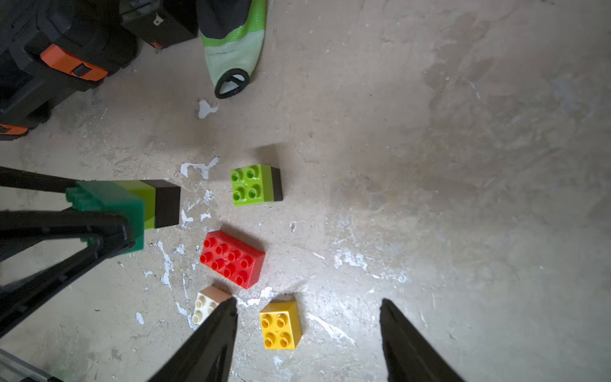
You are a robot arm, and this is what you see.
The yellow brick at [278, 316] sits 0.120 m from the gripper's fingertips.
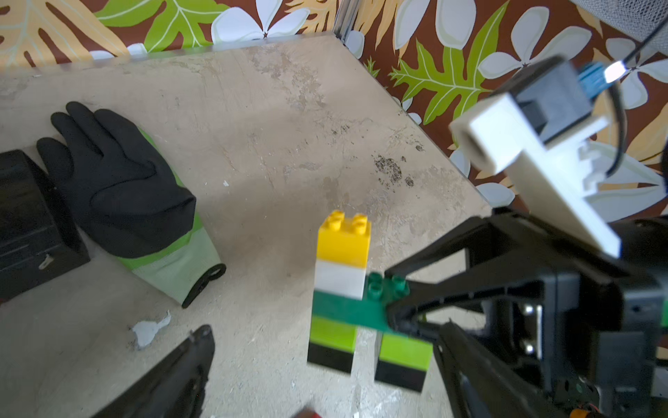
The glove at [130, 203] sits 0.257 m from the gripper's fingertips.
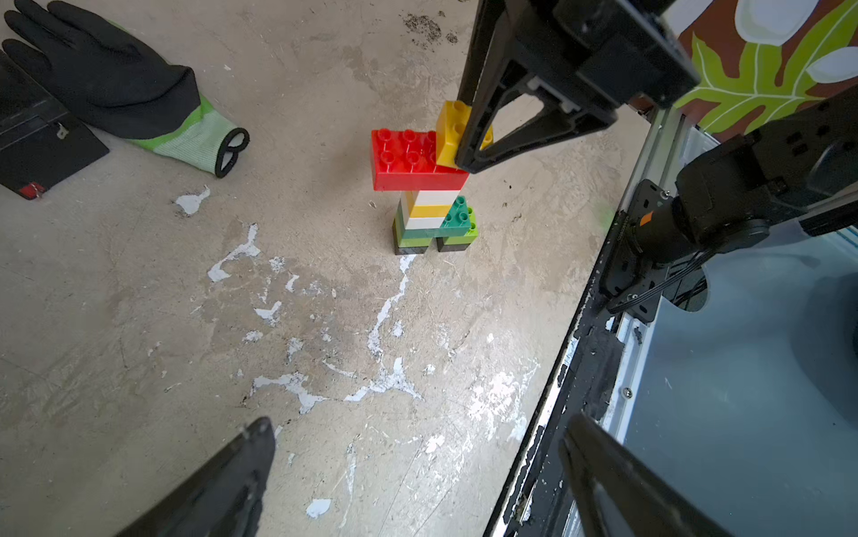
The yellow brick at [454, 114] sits 0.160 m from the gripper's fingertips.
